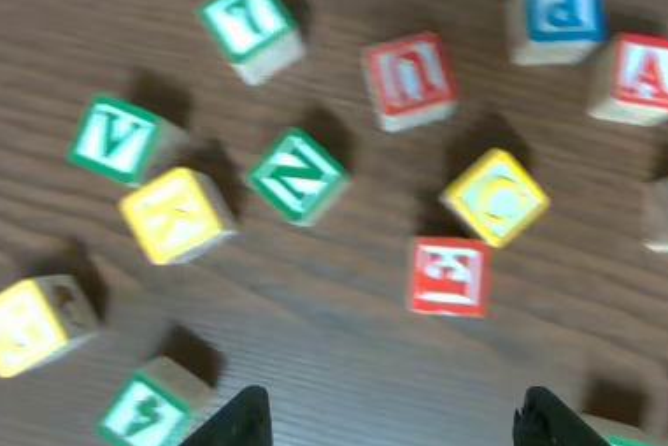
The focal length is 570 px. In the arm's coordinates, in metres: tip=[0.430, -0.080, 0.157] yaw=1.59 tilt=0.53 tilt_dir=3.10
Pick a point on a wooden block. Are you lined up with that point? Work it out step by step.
Wooden block: pixel (248, 18)
Spot straight below the gripper: (373, 318)
Offset right in the image: about -0.054 m
Offset up in the image: about 0.124 m
Image right, in the arm's axes = (cos(yaw), sin(yaw)) = (cos(1.59), sin(1.59)) = (-0.019, 1.000)
Image up, in the arm's axes = (-sin(yaw), cos(yaw)) = (-1.000, -0.019)
Move = offset right * image right + offset up * image up = -0.054 * (-0.019, 1.000) + 0.124 * (-1.000, -0.019) = (-0.123, -0.056) m
New position = tip + move = (0.430, -0.080) + (-0.123, -0.056) = (0.307, -0.136) m
Distance to move = sqrt((-0.123)^2 + (-0.056)^2) = 0.135 m
Lined up (within 0.02 m)? 0.135 >= 0.02, so no
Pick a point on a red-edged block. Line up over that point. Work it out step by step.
Red-edged block: pixel (449, 258)
Spot straight below the gripper: (373, 318)
Offset right in the image: about 0.030 m
Offset up in the image: about 0.027 m
Image right, in the arm's axes = (cos(yaw), sin(yaw)) = (cos(1.59), sin(1.59)) = (-0.019, 1.000)
Image up, in the arm's axes = (-sin(yaw), cos(yaw)) = (-1.000, -0.019)
Move = offset right * image right + offset up * image up = 0.030 * (-0.019, 1.000) + 0.027 * (-1.000, -0.019) = (-0.028, 0.029) m
New position = tip + move = (0.430, -0.080) + (-0.028, 0.029) = (0.402, -0.051) m
Distance to move = sqrt((-0.028)^2 + 0.029^2) = 0.040 m
Already lined up (within 0.02 m)? 0.040 >= 0.02, so no
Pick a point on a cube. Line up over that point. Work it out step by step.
Cube: pixel (37, 320)
Spot straight below the gripper: (373, 318)
Offset right in the image: about -0.134 m
Offset up in the image: about 0.001 m
Image right, in the arm's axes = (cos(yaw), sin(yaw)) = (cos(1.59), sin(1.59)) = (-0.019, 1.000)
Image up, in the arm's axes = (-sin(yaw), cos(yaw)) = (-1.000, -0.019)
Move = offset right * image right + offset up * image up = -0.134 * (-0.019, 1.000) + 0.001 * (-1.000, -0.019) = (0.002, -0.134) m
New position = tip + move = (0.430, -0.080) + (0.002, -0.134) = (0.432, -0.214) m
Distance to move = sqrt(0.002^2 + (-0.134)^2) = 0.134 m
Already lined up (within 0.02 m)? 0.134 >= 0.02, so no
